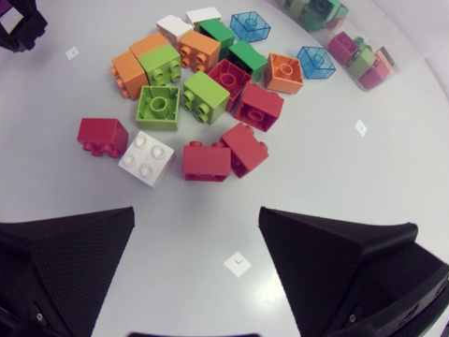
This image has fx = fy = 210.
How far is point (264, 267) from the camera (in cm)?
15.2
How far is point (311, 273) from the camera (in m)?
0.06
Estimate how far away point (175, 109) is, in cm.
17.2
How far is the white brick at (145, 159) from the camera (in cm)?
15.1
